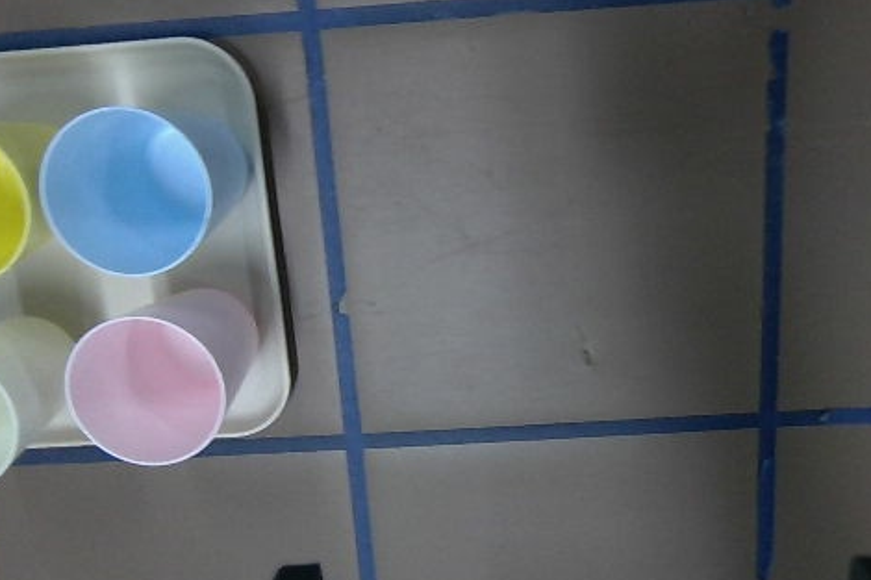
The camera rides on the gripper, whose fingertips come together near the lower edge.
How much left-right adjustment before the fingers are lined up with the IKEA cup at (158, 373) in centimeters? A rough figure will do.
left: 19 cm
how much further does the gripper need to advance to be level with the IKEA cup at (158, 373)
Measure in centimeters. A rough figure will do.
27 cm
